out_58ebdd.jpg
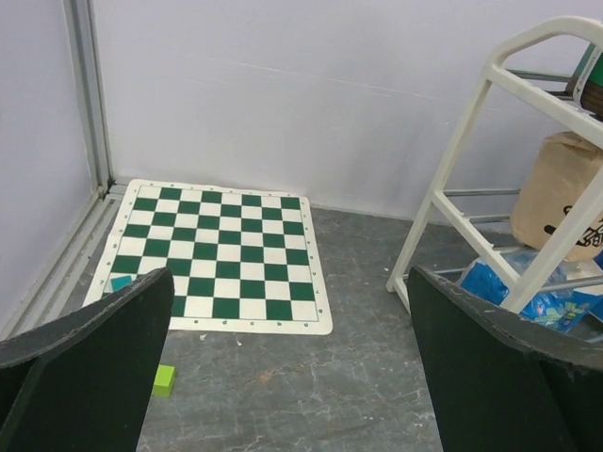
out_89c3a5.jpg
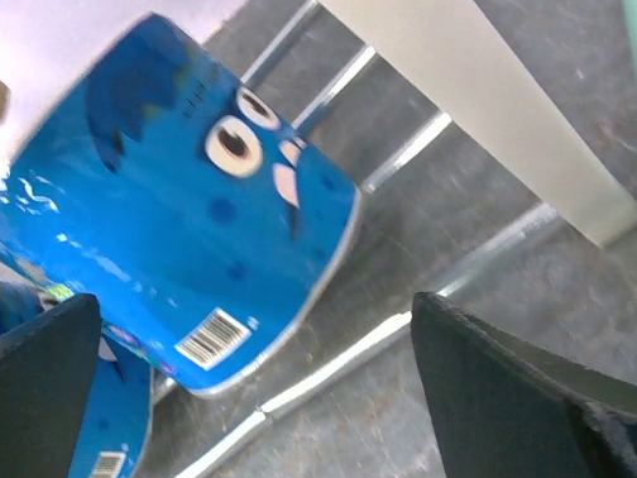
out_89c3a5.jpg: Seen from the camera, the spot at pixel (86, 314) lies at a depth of 0.13 metres.
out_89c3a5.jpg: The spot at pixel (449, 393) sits 0.13 metres from the camera.
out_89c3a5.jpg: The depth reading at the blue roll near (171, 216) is 0.16 metres.
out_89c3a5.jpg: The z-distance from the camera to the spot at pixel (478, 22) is 0.10 metres.
